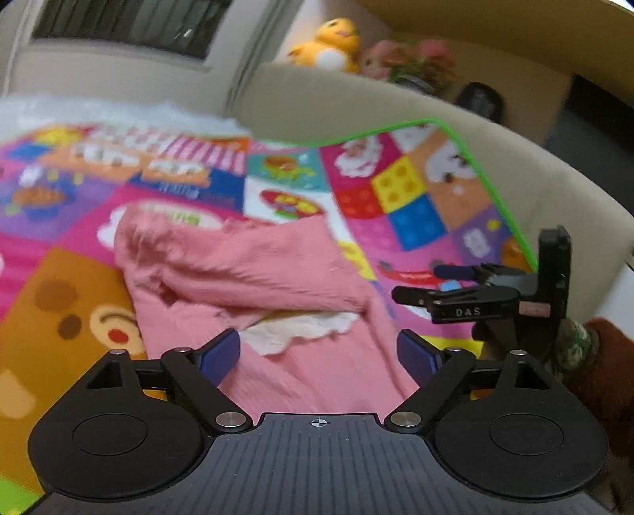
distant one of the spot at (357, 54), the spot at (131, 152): spot at (357, 54)
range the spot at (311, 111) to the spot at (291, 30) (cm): 69.2
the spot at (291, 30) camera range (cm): 106.7
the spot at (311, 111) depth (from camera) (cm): 80.2
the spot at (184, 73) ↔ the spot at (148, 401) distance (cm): 214.9
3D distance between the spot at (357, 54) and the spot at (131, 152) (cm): 119.4
